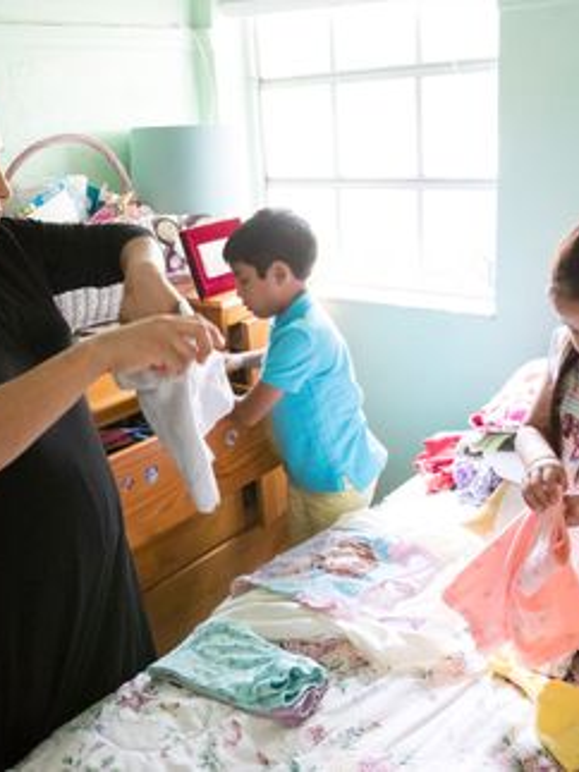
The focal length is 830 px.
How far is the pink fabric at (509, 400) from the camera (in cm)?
204.3
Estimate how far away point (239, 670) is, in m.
1.353
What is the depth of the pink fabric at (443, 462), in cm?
211.5
